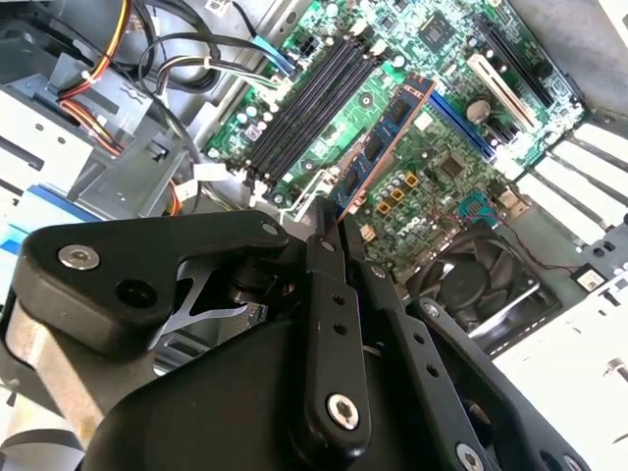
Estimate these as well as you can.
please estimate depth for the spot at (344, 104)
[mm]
Around 325 mm.

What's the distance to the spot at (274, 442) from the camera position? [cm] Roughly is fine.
Around 6 cm.

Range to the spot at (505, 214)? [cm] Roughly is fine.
Around 36 cm.

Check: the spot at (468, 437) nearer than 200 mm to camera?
Yes.

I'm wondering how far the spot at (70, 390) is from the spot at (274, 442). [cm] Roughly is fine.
Around 4 cm.

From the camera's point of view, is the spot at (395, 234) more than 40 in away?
No.

